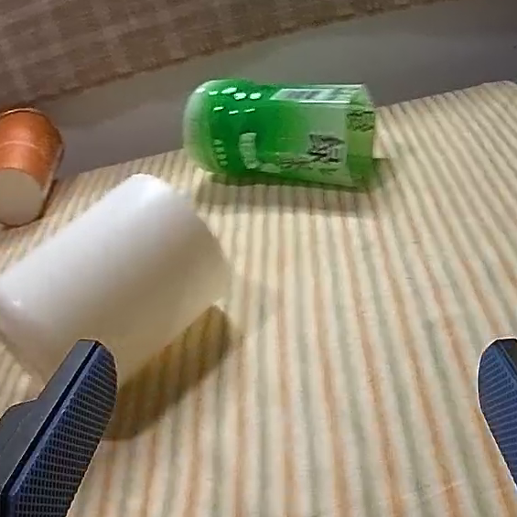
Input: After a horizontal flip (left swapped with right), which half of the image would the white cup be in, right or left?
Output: Right
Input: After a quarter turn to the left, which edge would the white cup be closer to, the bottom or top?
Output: Bottom
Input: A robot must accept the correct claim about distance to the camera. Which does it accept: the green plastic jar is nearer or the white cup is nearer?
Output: The white cup is nearer
